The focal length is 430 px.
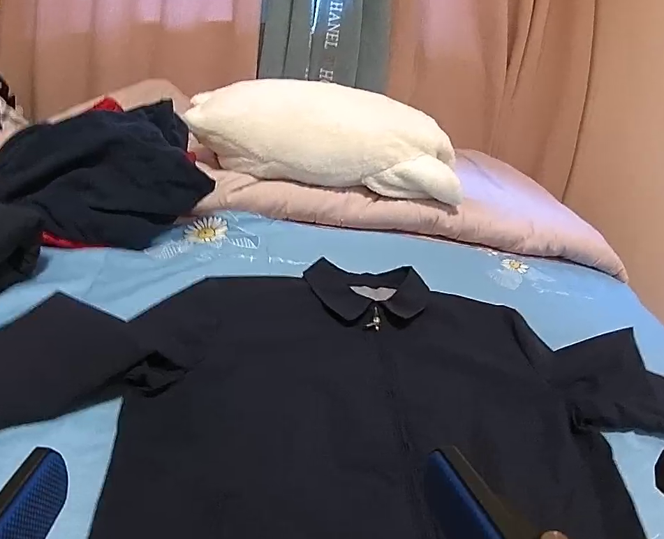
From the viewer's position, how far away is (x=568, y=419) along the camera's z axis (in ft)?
1.33

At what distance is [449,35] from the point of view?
1.33 m

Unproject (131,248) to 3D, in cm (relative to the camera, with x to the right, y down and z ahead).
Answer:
(-31.3, -3.9, 62.7)

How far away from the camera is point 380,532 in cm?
27.8

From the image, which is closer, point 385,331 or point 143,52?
point 385,331

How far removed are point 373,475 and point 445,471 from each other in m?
0.26

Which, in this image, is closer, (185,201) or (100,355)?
(100,355)

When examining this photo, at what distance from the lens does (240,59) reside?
4.271 ft

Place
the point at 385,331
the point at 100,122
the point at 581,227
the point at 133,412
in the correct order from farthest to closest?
the point at 581,227, the point at 100,122, the point at 385,331, the point at 133,412

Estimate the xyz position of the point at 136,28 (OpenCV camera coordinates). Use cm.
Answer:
(-61.3, -85.9, 120.0)

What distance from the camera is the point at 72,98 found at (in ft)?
4.04

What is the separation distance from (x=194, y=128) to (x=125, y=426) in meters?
0.62

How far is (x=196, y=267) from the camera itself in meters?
0.61

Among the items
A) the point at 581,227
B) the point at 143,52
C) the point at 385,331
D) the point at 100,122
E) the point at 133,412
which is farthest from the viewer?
the point at 143,52

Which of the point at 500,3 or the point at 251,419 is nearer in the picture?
the point at 251,419

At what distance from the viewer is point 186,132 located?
2.443 ft

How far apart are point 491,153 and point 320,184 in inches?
40.63

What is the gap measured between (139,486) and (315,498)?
0.452 feet

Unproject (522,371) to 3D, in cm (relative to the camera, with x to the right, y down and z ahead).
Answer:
(23.3, 11.3, 47.0)

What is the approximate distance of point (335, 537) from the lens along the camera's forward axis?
0.27 meters

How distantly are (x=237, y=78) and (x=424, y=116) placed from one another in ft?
2.52

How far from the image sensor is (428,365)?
18.65 inches

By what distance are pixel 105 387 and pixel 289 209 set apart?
1.694 feet
